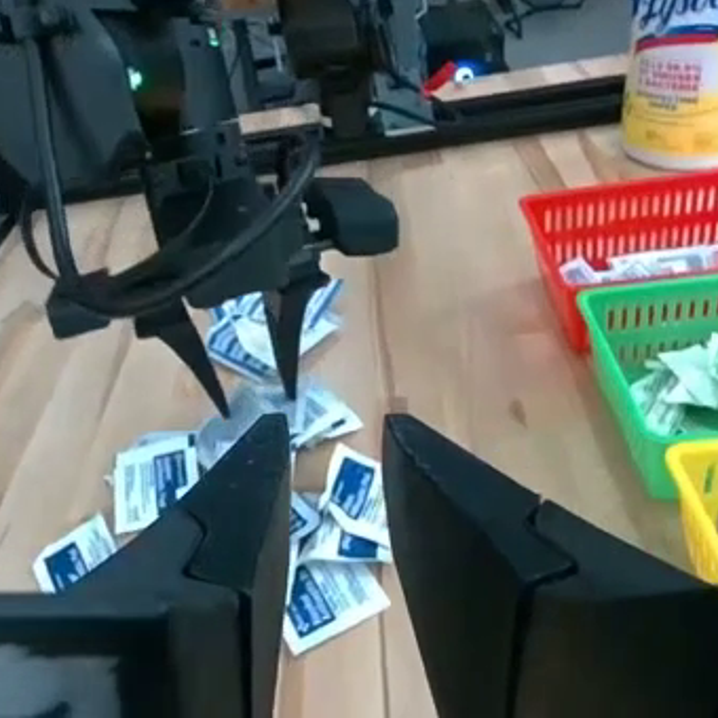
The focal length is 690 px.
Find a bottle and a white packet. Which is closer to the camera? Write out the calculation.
Bottle: pixel (708, 3), depth ~ 48.1 cm
White packet: pixel (62, 562), depth ~ 36.1 cm
Depths: 36.1 < 48.1
Closer: white packet
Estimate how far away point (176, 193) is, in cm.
32.8
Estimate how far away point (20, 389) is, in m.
0.497
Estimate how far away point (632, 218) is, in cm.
46.2
